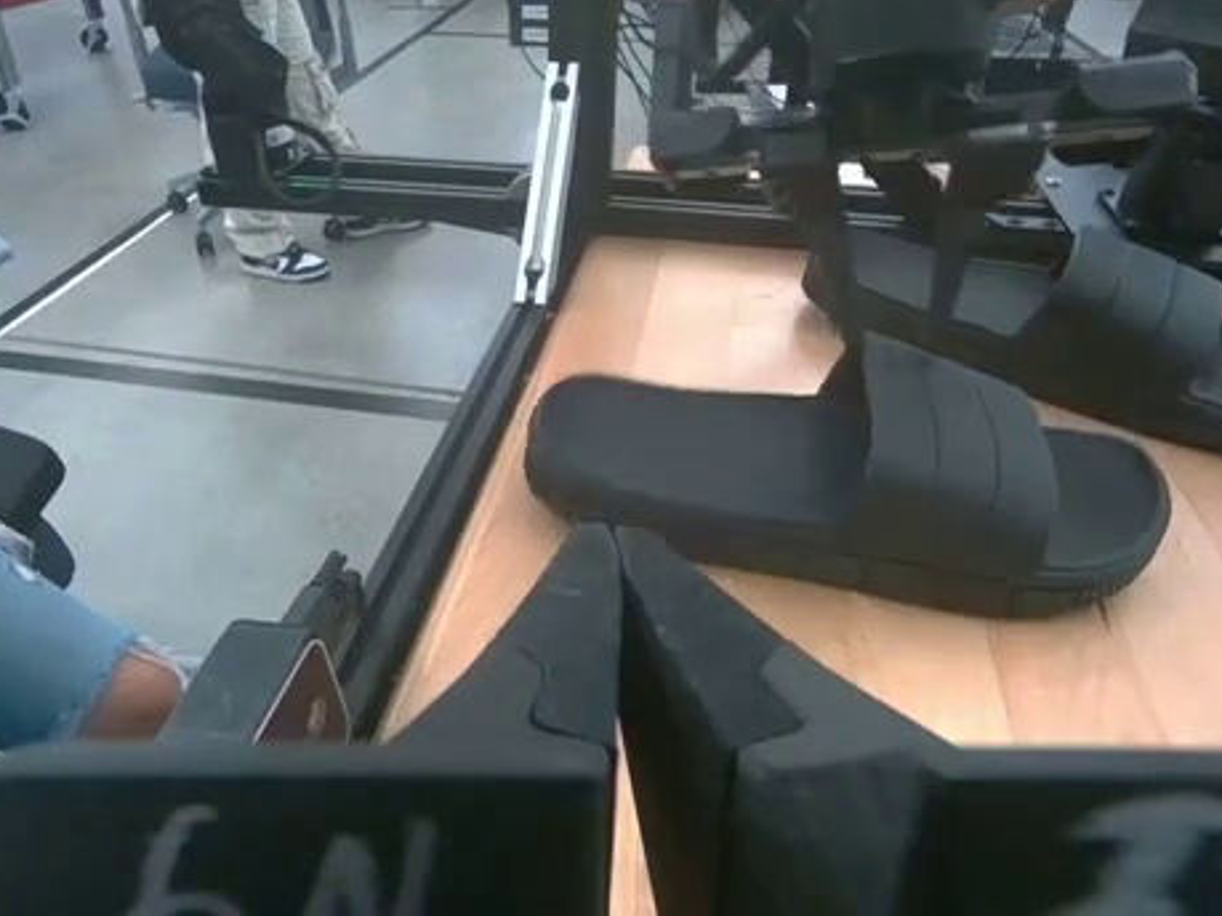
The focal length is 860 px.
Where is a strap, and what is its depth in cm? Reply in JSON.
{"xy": [954, 512], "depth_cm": 28.3}
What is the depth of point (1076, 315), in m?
0.38
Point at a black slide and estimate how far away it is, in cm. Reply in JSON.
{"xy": [890, 488], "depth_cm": 28.5}
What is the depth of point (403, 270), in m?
2.46
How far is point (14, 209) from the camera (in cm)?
278.2
